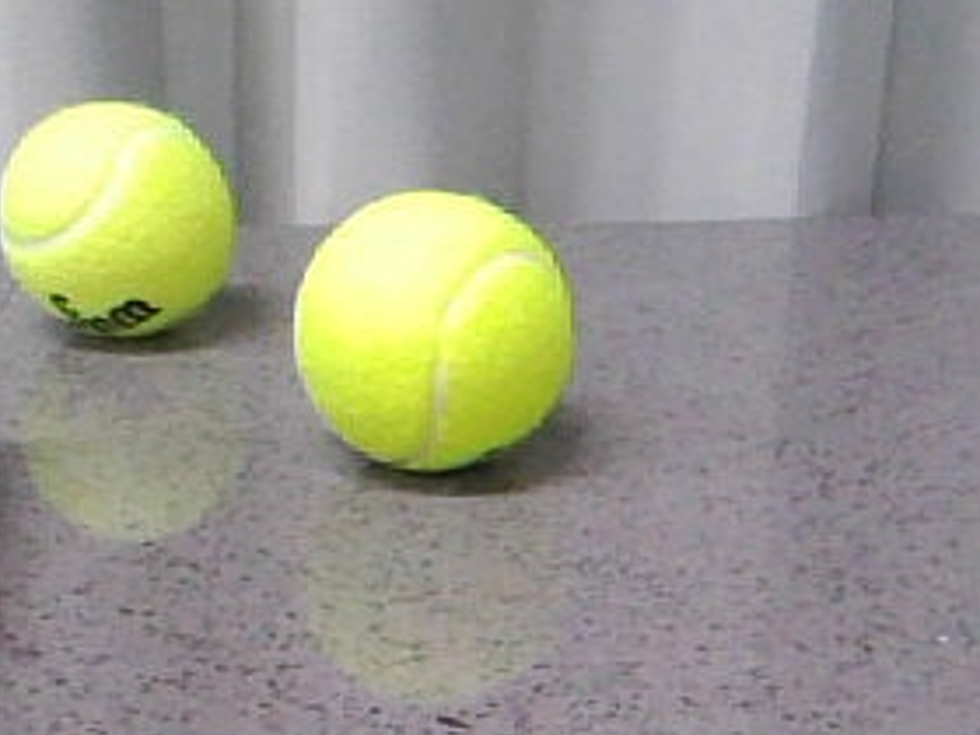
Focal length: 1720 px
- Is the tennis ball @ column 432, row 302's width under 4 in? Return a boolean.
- True
